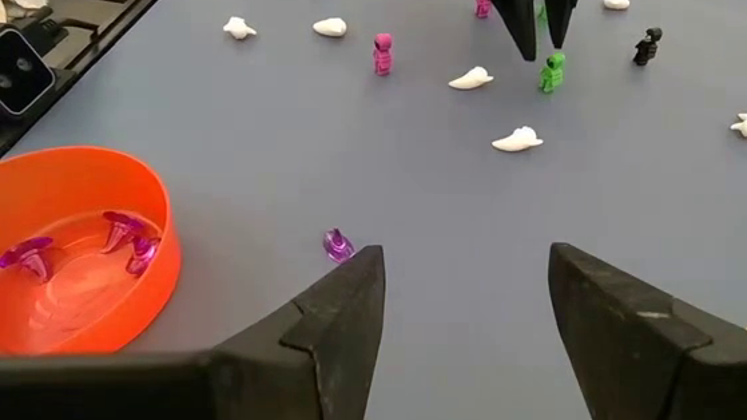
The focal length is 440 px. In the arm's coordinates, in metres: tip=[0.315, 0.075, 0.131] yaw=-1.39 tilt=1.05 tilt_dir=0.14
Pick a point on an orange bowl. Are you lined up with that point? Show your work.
Orange bowl: at (79, 245)
Spot straight below the gripper: (426, 409)
Offset right in the picture ≈ -0.197 m
Offset up in the picture ≈ 0.079 m
Picture right, in the arm's axes = (cos(yaw), sin(yaw)) = (cos(-1.39), sin(-1.39)) = (0.180, -0.984)
Picture up, in the arm's axes = (-sin(yaw), cos(yaw)) = (0.984, 0.180)
Move = offset right × picture right + offset up × picture up = -0.197 × (0.180, -0.984) + 0.079 × (0.984, 0.180) = (0.042, 0.208) m
Target = tip + move = (0.315, 0.075) + (0.042, 0.208) = (0.357, 0.283) m
Distance to move = √(0.042² + 0.208²) = 0.212 m
Lined up (within 0.02 m)? 0.212 ≥ 0.02, so no
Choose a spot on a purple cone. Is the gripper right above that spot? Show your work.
Purple cone: at (340, 242)
Spot straight below the gripper: (426, 409)
Offset right in the picture ≈ -0.052 m
Offset up in the picture ≈ 0.089 m
Picture right, in the arm's axes = (cos(yaw), sin(yaw)) = (cos(-1.39), sin(-1.39)) = (0.180, -0.984)
Picture up, in the arm's axes = (-sin(yaw), cos(yaw)) = (0.984, 0.180)
Move = offset right × picture right + offset up × picture up = -0.052 × (0.180, -0.984) + 0.089 × (0.984, 0.180) = (0.078, 0.067) m
Target = tip + move = (0.315, 0.075) + (0.078, 0.067) = (0.393, 0.142) m
Distance to move = √(0.078² + 0.067²) = 0.103 m
Lined up (within 0.02 m)? 0.103 ≥ 0.02, so no
